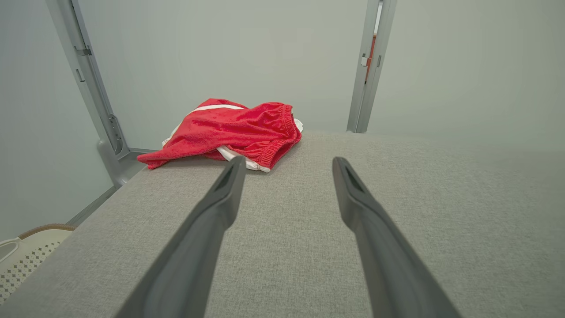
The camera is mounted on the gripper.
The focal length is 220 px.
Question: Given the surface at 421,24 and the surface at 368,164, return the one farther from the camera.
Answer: The surface at 421,24

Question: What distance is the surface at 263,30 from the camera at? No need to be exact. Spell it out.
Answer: Twenty-seven inches

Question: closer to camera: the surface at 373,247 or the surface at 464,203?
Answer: The surface at 373,247

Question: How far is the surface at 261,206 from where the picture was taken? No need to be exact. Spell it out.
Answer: Eleven inches

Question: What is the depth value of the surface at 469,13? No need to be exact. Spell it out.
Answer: Twenty-three inches

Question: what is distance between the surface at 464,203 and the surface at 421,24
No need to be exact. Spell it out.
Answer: Twenty-three inches

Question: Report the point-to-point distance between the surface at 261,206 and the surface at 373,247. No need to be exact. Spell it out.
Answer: Nine inches

